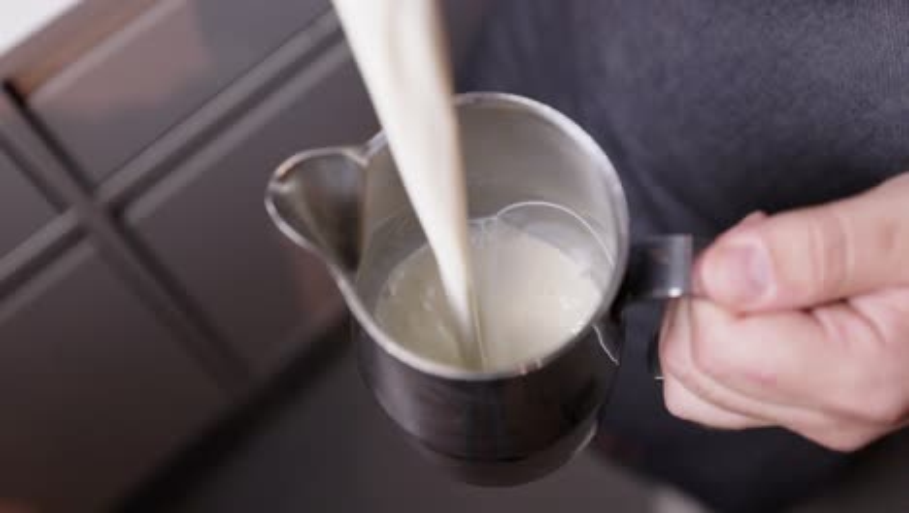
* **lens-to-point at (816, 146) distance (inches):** 18.3
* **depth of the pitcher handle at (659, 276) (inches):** 14.1
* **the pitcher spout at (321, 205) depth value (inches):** 14.6
